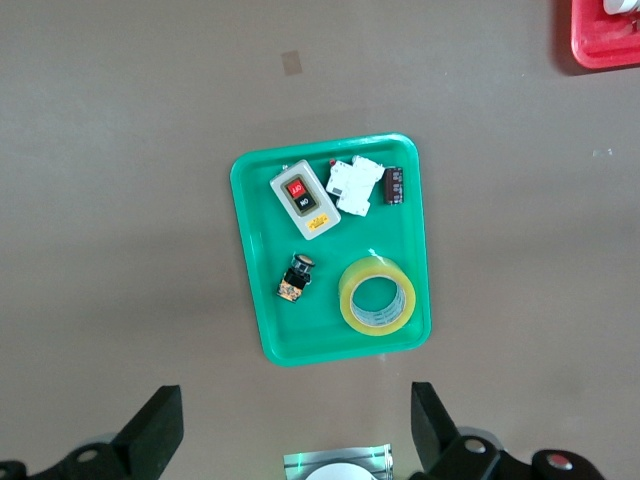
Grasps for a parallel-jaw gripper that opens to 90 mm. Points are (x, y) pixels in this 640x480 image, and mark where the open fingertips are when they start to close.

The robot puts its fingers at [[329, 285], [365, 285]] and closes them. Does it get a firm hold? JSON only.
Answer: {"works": true}

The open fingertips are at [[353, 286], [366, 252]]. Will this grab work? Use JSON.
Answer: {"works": false, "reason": "finger_hits_object"}

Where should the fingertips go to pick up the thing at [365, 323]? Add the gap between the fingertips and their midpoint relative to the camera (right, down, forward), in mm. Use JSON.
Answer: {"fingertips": [[335, 311], [359, 300]], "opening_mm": 41, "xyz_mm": [37, 94, 594]}

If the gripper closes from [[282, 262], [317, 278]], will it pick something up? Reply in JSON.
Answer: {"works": true}

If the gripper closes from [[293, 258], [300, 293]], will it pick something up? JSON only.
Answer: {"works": false, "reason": "too_narrow"}

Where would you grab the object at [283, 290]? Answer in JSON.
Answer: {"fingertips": [[280, 266], [313, 283]]}

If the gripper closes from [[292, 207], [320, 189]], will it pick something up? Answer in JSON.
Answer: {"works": false, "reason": "too_narrow"}

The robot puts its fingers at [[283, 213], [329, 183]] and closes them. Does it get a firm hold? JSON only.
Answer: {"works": true}

